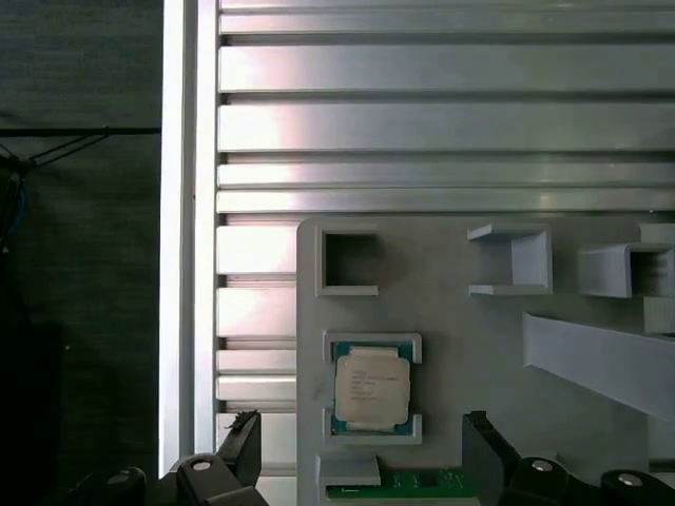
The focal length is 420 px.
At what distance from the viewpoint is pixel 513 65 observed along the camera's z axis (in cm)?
27.3

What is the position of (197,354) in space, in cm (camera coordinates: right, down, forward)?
(-8.8, 6.2, 26.6)

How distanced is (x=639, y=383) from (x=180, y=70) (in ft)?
0.992

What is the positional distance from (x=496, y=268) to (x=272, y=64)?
0.195 metres

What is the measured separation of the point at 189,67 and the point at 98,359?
1.051 metres

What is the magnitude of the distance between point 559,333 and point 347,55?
213 mm

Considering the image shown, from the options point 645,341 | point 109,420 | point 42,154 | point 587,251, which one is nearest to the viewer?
point 645,341

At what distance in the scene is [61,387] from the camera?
1.091 m

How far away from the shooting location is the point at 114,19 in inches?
45.72

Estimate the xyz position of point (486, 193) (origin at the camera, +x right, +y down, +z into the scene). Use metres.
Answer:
(0.098, -0.041, 0.269)

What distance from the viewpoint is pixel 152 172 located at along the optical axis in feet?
3.704

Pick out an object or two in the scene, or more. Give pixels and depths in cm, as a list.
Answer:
- cpu [371,387]: 24.3 cm
- grey holder block [416,348]: 24.6 cm
- green circuit strip [406,482]: 24.1 cm

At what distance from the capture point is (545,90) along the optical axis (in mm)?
272

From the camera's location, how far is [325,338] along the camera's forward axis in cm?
24.8

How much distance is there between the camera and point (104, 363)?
1.094 m

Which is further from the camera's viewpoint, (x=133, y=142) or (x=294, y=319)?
(x=133, y=142)

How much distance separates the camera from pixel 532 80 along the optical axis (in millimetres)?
272

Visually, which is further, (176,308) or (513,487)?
(176,308)
